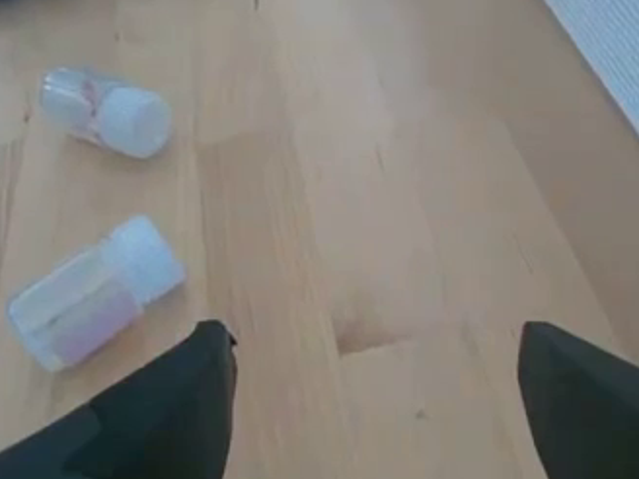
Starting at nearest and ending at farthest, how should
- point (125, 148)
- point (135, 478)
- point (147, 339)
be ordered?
1. point (135, 478)
2. point (147, 339)
3. point (125, 148)

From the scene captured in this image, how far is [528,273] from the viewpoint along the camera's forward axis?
227 mm

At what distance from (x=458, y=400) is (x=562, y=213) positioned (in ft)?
0.286

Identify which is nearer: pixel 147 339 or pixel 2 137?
pixel 147 339

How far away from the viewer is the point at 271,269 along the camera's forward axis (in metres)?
0.250

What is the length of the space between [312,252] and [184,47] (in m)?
0.172

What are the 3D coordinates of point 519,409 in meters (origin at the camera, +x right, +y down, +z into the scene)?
(0.063, 0.054, 0.197)

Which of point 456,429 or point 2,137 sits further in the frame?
point 2,137

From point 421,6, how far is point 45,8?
0.246 metres

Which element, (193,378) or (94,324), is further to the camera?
(94,324)

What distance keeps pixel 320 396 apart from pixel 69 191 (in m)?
0.166

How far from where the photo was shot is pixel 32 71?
37.4 centimetres

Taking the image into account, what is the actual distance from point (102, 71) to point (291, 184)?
15.5cm

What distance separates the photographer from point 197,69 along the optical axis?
34.4 centimetres

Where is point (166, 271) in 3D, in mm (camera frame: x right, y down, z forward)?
(-57, 12, 240)

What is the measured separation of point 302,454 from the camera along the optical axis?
20.1cm

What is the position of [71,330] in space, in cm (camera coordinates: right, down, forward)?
(-8.9, 3.3, 22.9)

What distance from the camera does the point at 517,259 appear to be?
0.761 feet

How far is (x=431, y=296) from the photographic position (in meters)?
0.229

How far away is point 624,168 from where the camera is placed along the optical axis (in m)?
0.249

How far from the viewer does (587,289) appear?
0.219 meters

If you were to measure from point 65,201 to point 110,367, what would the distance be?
0.099 m

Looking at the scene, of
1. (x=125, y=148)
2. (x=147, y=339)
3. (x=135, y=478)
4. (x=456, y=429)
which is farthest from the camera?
(x=125, y=148)
